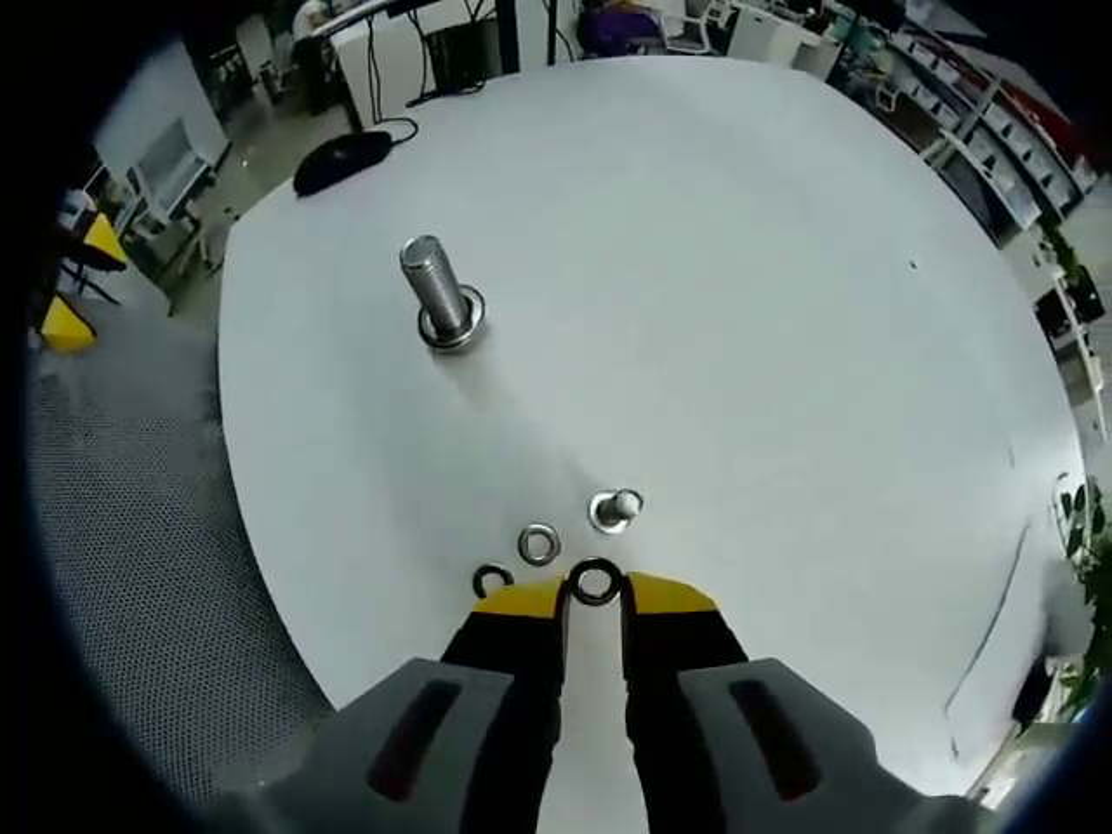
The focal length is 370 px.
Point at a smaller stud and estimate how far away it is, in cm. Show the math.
Location: (615, 509)
Edge pixels: (615, 490), (615, 534)
Span in the image = 534 - 490 = 44 px
Actual span ≈ 2.0 cm
Depth = focal length * actual span / span in the image = 370 * 2.0 / 44 = 16.8 cm
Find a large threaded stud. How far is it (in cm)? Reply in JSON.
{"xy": [442, 292], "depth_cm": 14.7}
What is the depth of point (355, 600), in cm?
14.5
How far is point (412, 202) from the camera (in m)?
0.225
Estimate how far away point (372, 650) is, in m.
0.137
